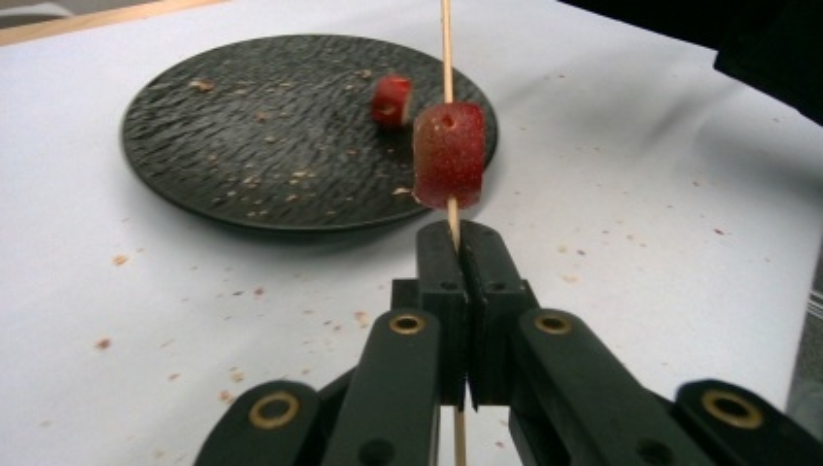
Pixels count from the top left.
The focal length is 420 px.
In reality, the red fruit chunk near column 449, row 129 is 1.7 centimeters wide.
